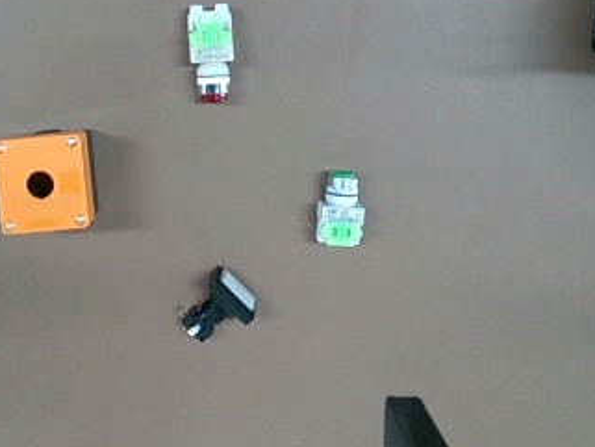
- Find the real distance, not the image one, between the spot at (x=227, y=153) and the spot at (x=12, y=216). Give it in meters.
- approximately 0.190 m
- The spot at (x=401, y=301) to the spot at (x=12, y=217), how far in meters?
- approximately 0.352 m
- Estimate, in the real 3D scene, the distance from the spot at (x=230, y=84) to the spot at (x=290, y=210). Give it in meters.
- approximately 0.124 m
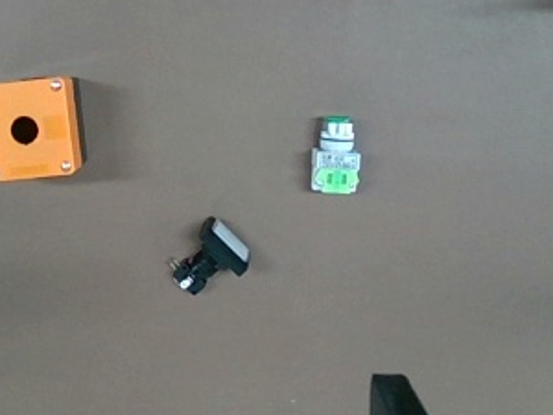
- Find the real distance, not the image one, between the spot at (x=222, y=380) and the spot at (x=89, y=69). Give it in meters.
- approximately 0.299 m
- The spot at (x=351, y=166) to the spot at (x=437, y=301), how far in meters?
- approximately 0.153 m
- Estimate, in the real 3D scene, the distance from the spot at (x=257, y=334) to the spot at (x=179, y=323). Give it in meters.
- approximately 0.069 m
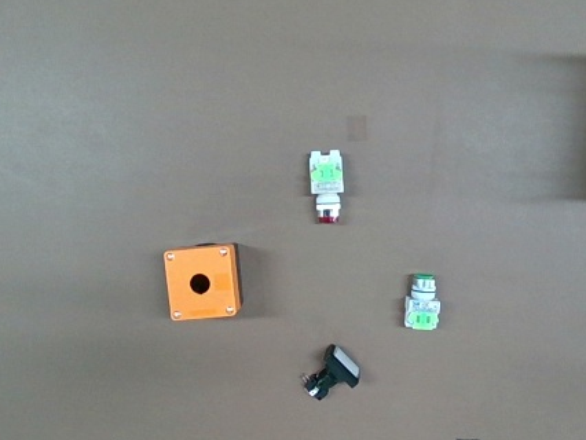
- Find the real distance, not the image one, between the spot at (x=424, y=399) and the spot at (x=422, y=266). Give it in meters.
- approximately 0.166 m
- The spot at (x=552, y=182) to the spot at (x=161, y=356), how far in meters?
- approximately 0.515 m
- Estimate, in the real 3D scene, the distance from the spot at (x=344, y=224) to the spot at (x=453, y=146). Give it in meters.
- approximately 0.159 m
